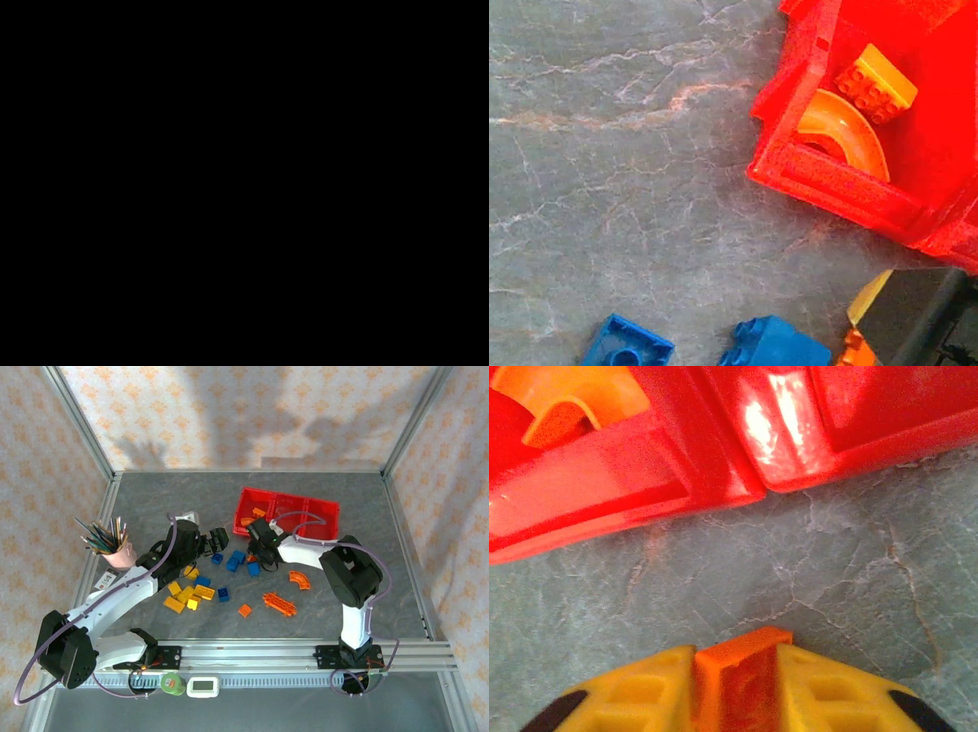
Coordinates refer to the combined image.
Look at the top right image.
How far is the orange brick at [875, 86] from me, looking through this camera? The camera is 13.3 inches from the orange brick at [875, 86].
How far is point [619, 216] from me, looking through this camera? The camera is 10.5 inches from point [619, 216].
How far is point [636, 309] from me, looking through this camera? The camera is 10.0 inches from point [636, 309].
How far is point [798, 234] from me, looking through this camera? The camera is 12.1 inches from point [798, 234].
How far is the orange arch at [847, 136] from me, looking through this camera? The camera is 12.8 inches from the orange arch at [847, 136].
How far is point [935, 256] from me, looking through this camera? The camera is 13.1 inches from point [935, 256].
